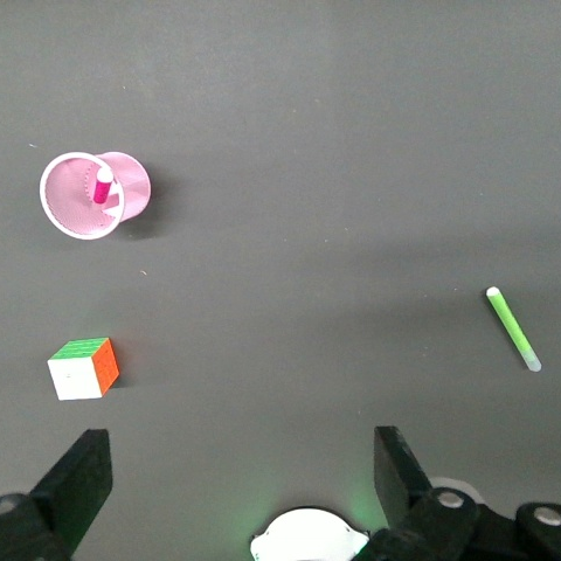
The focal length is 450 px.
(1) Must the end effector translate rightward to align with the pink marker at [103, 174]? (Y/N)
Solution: N
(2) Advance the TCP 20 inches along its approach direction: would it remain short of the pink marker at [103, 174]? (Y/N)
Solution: N
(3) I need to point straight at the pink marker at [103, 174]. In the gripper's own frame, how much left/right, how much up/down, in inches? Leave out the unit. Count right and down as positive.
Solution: (-6.3, -5.8)
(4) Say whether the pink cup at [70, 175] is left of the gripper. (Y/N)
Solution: Y
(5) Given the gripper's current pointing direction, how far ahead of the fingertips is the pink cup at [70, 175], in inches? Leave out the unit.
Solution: 14.0
